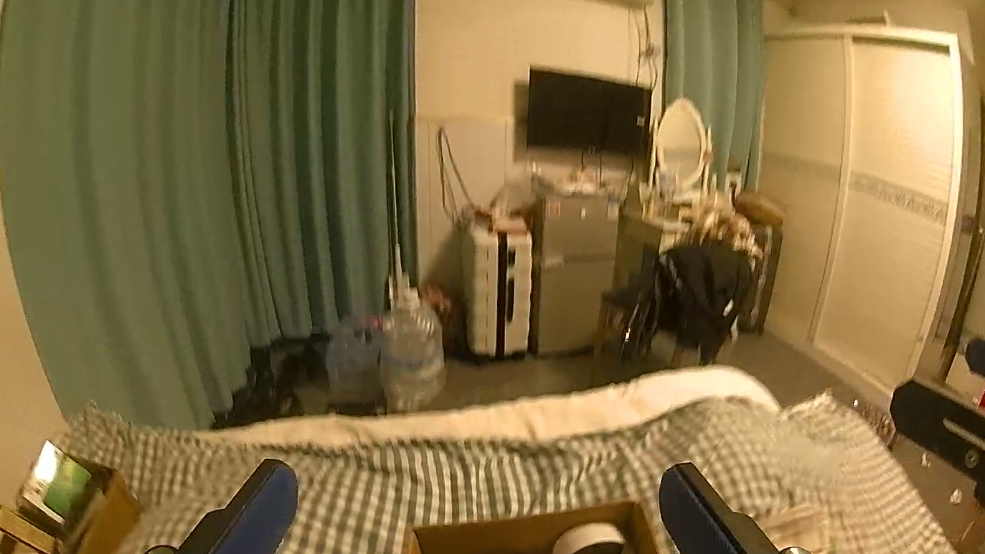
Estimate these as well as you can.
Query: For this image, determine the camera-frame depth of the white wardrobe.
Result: 1.77 metres
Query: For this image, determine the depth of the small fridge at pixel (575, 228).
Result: 1.97 metres
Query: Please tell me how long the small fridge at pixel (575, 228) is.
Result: 0.77 metres
